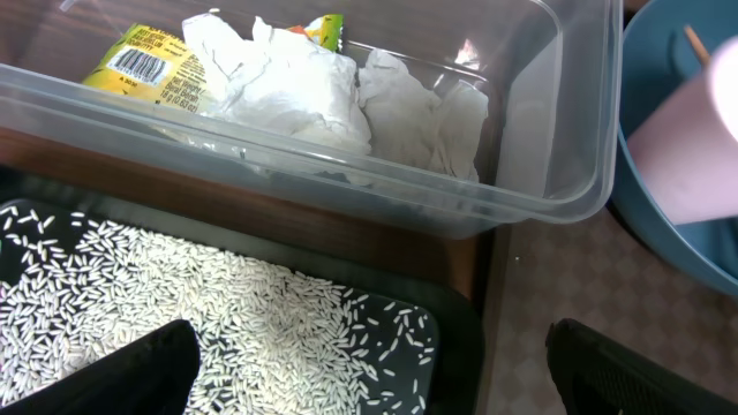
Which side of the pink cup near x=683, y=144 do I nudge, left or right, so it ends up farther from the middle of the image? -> left
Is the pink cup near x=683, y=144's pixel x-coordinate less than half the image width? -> no
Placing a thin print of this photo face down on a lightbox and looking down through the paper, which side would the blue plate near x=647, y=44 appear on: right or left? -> left
